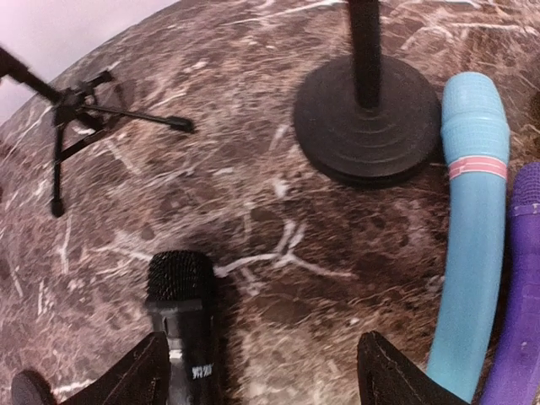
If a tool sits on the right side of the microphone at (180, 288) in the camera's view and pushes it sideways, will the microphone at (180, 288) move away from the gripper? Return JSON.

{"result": "yes"}

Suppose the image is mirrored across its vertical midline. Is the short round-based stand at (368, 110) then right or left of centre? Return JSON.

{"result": "left"}

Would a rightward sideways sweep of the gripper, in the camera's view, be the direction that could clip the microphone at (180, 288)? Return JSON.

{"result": "no"}

